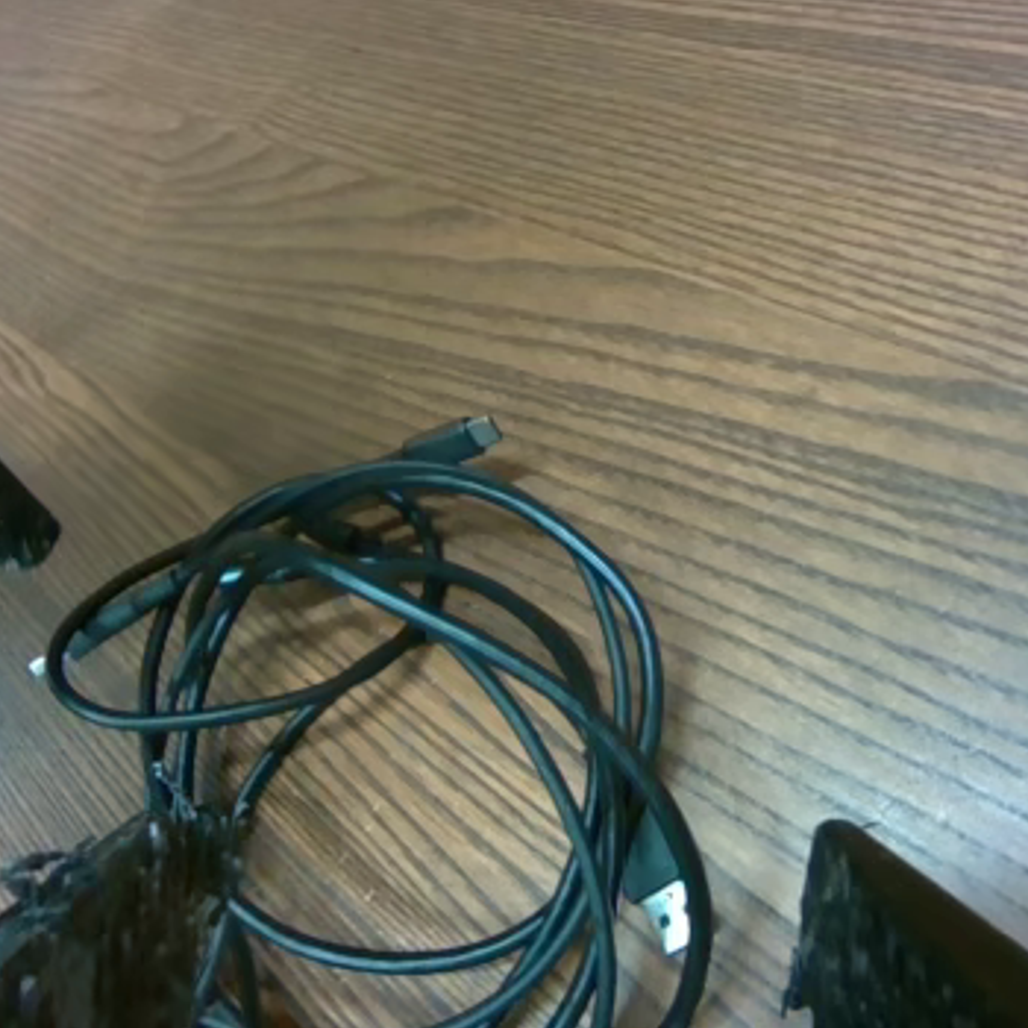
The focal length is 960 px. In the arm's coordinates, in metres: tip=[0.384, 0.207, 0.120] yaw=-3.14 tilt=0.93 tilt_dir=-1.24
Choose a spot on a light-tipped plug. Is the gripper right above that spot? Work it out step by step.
Light-tipped plug: pixel (662, 911)
Where the gripper would land: (754, 918)
Offset right in the picture ≈ -0.019 m
Offset up in the picture ≈ 0.001 m
Picture right, in the arm's axes = (cos(yaw), sin(yaw)) = (cos(-3.14), sin(-3.14)) = (-1.000, -0.002)
Picture up, in the arm's axes = (-sin(yaw), cos(yaw)) = (0.002, -1.000)
Move = offset right · picture right + offset up · picture up = -0.019 · (-1.000, -0.002) + 0.001 · (0.002, -1.000) = (0.019, -0.001) m
Goal = tip + move = (0.384, 0.207) + (0.019, -0.001) = (0.403, 0.206) m
Length of the move = √(0.019² + (-0.001)²) = 0.019 m
Lined up (within 0.02 m)? 0.019 < 0.02, so yes
